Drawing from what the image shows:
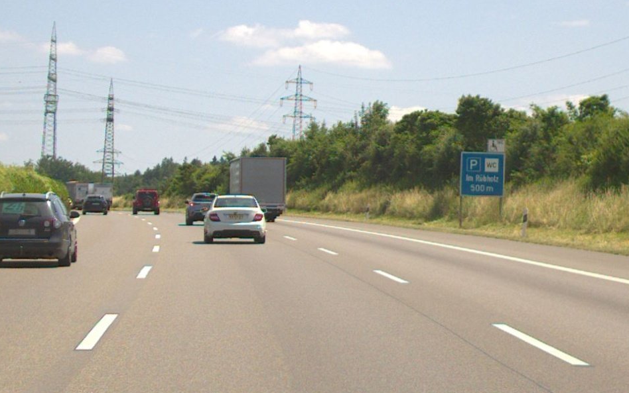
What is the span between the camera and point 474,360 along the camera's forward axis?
1986 cm

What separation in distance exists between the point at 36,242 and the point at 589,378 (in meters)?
25.0

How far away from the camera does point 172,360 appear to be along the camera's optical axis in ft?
63.9

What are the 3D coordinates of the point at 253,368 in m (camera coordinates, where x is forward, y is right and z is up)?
(18.71, -0.50, -1.41)

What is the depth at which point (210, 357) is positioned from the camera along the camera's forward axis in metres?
20.1

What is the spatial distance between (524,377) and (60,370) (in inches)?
148

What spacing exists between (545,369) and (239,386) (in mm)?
3189

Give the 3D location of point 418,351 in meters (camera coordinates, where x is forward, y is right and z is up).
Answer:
(21.02, 0.96, -1.42)

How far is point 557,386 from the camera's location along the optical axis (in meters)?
17.5

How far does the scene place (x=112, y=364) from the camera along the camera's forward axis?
63.1 feet

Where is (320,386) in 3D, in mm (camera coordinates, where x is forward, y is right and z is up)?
(17261, 49, -1433)

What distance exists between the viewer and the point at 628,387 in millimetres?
17471

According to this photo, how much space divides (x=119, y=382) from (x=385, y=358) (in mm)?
3284

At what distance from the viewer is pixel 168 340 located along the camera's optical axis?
22276 mm

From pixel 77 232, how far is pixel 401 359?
74.9 ft

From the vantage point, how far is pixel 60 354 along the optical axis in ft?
66.4

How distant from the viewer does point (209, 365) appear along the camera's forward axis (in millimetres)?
19301
